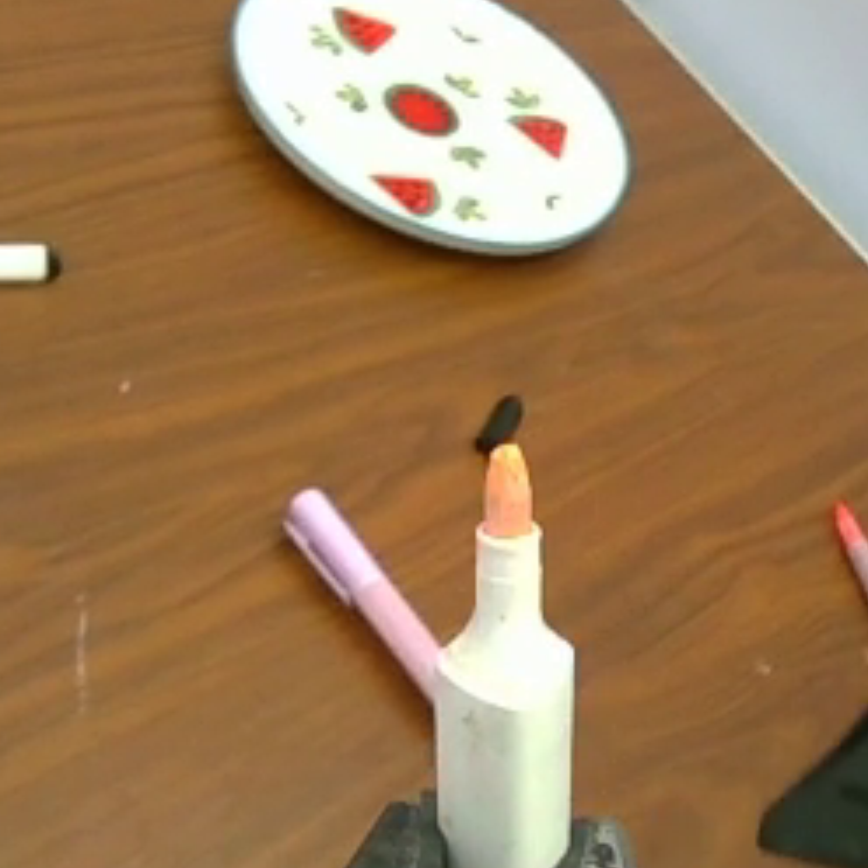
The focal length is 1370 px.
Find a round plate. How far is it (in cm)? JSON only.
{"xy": [393, 82], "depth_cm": 68.9}
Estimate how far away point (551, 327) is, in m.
0.646
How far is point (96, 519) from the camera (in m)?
0.485
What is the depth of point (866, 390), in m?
0.724
